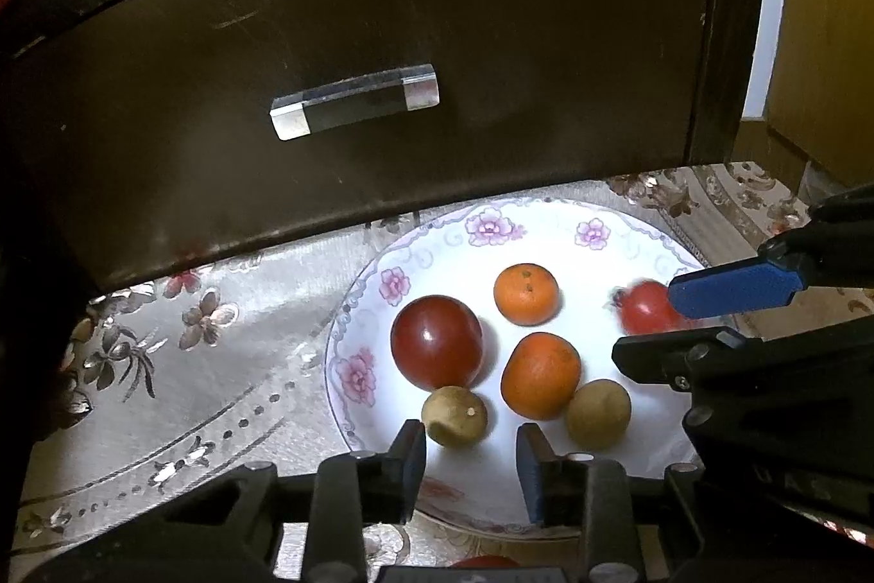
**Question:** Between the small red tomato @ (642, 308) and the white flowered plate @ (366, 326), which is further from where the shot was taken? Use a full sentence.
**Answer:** Between the white flowered plate @ (366, 326) and the small red tomato @ (642, 308), the greater distance from the camera belongs to the white flowered plate.

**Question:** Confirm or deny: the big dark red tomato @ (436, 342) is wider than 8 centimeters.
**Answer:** No.

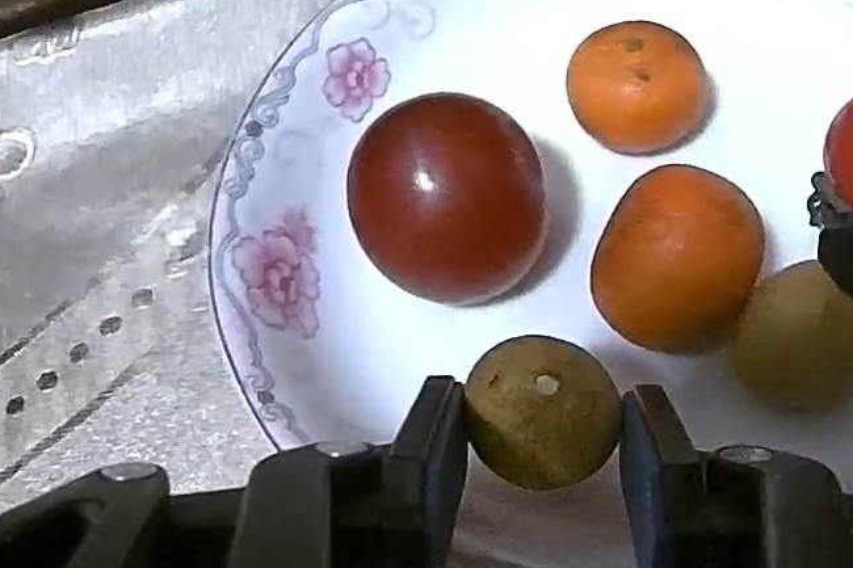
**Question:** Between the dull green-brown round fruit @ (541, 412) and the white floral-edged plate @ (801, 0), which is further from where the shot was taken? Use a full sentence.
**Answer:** Between the white floral-edged plate @ (801, 0) and the dull green-brown round fruit @ (541, 412), the greater distance from the camera belongs to the white floral-edged plate.

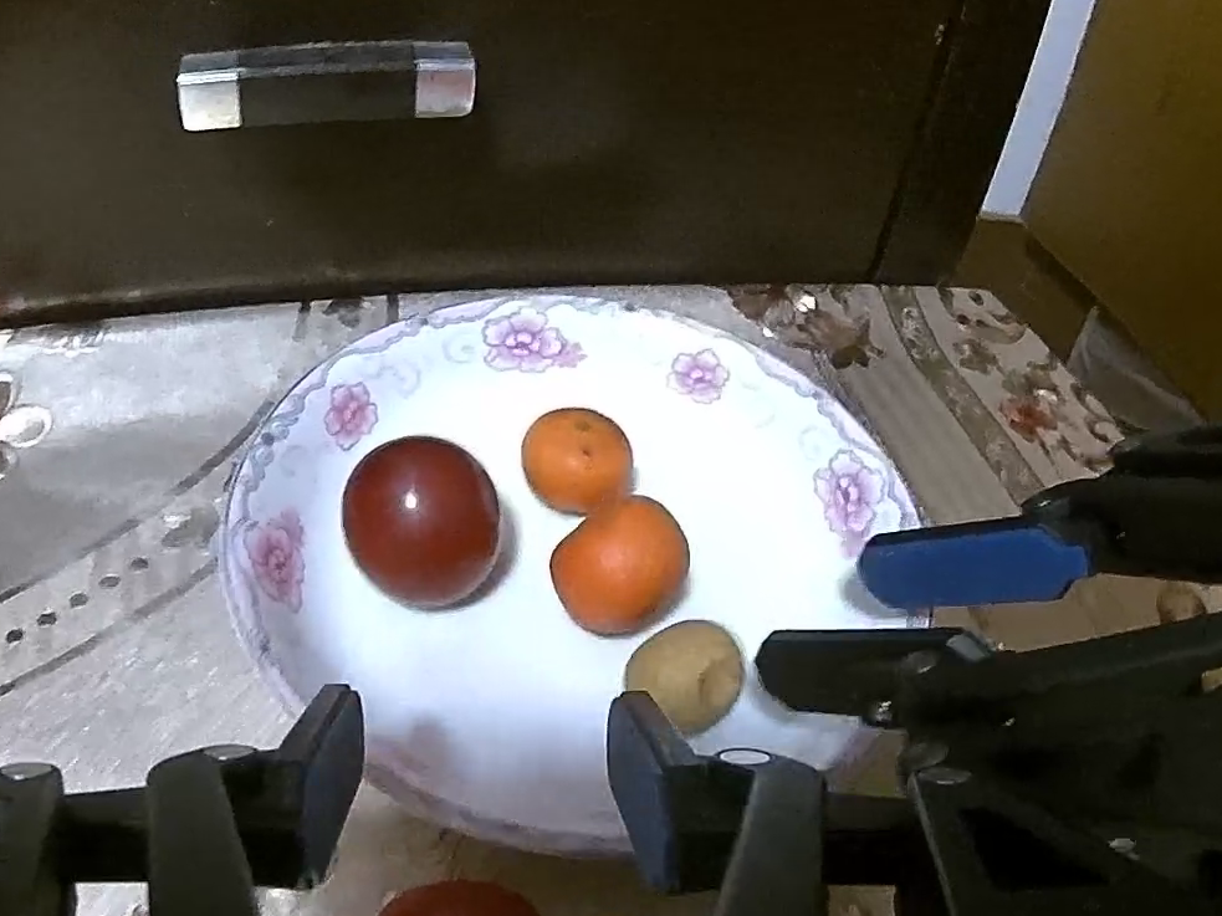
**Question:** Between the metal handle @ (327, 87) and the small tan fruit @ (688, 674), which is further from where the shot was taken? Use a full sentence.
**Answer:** Between the small tan fruit @ (688, 674) and the metal handle @ (327, 87), the greater distance from the camera belongs to the metal handle.

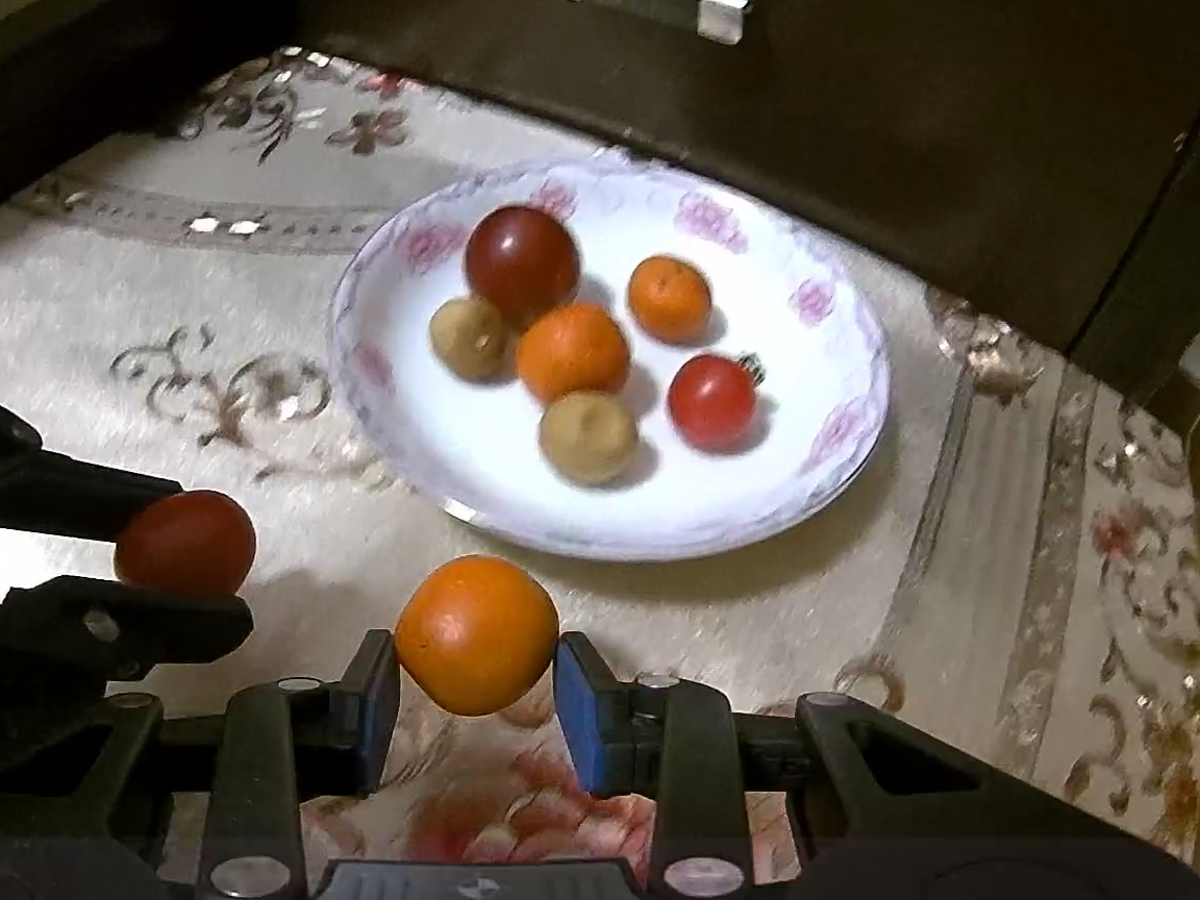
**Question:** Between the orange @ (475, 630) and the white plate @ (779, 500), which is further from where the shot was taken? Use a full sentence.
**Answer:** Between the white plate @ (779, 500) and the orange @ (475, 630), the greater distance from the camera belongs to the white plate.

